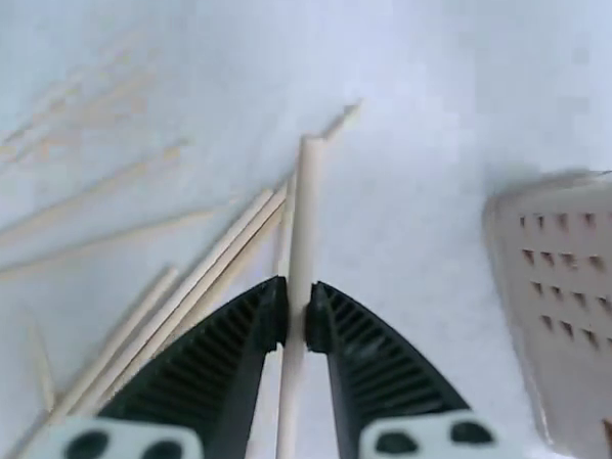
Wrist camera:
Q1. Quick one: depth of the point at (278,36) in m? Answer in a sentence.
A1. The point at (278,36) lies at roughly 0.233 metres from the camera.

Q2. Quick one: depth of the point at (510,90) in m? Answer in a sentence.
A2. The point at (510,90) lies at roughly 0.242 metres from the camera.

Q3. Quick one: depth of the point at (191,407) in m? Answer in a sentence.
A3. The point at (191,407) lies at roughly 0.083 metres from the camera.

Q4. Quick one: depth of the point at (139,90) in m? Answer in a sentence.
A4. The point at (139,90) lies at roughly 0.230 metres from the camera.

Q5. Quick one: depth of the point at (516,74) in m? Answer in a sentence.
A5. The point at (516,74) lies at roughly 0.242 metres from the camera.

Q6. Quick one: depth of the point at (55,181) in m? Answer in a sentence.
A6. The point at (55,181) lies at roughly 0.230 metres from the camera.

